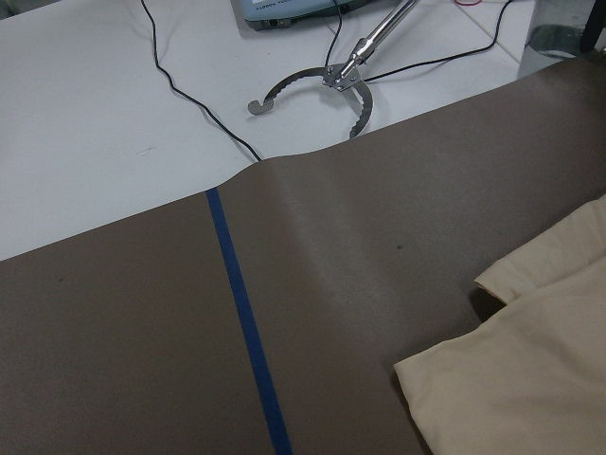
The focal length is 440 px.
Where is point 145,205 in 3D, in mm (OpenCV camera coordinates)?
(-186, -29, 519)

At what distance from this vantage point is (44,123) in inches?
24.81

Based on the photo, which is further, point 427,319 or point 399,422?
point 427,319

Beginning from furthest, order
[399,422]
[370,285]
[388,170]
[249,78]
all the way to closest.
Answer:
[249,78], [388,170], [370,285], [399,422]

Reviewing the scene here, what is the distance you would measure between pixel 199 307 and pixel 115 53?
0.561 meters

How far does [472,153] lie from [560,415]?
0.201 meters

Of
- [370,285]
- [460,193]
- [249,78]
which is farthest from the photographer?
[249,78]

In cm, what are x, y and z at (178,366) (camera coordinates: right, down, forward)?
(-8.4, 9.1, 29.5)

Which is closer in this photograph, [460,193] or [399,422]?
[399,422]

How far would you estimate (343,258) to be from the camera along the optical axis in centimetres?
32.2

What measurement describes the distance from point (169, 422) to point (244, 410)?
1.90 inches

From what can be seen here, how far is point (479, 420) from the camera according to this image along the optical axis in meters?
0.251

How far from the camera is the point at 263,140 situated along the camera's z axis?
551 millimetres

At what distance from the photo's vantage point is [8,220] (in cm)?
53.5

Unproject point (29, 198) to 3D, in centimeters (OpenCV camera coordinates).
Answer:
(-34.4, -4.0, 55.2)

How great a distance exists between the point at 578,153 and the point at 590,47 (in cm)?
13.0

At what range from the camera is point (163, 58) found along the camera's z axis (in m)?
0.679

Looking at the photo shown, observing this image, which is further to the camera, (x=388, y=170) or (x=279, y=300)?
(x=388, y=170)

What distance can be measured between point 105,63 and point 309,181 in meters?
0.508

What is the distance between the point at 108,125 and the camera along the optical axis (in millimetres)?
608

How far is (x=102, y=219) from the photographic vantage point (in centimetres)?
51.6

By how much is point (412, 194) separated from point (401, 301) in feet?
0.300

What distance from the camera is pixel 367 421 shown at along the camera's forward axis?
0.852 ft
